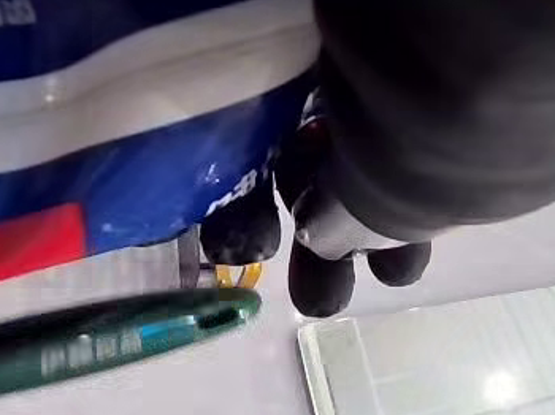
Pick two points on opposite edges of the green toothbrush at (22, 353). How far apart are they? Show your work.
Actual size ~ 1.4 cm
Opposite edges: (15, 320), (30, 388)
Apparent size = sqrt((30 - 15)**2 + (388 - 320)**2) = 70 px
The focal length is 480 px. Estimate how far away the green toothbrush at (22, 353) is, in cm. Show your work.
Depth = focal length * actual size / apparent size = 480 * 1.4 / 70 = 9.6 cm
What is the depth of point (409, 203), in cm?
7.3
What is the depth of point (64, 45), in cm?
6.7
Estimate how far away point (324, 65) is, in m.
0.071
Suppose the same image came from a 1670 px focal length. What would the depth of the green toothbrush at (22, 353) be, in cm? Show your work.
Depth = focal length * actual size / apparent size = 1670 * 1.4 / 70 = 33.4 cm
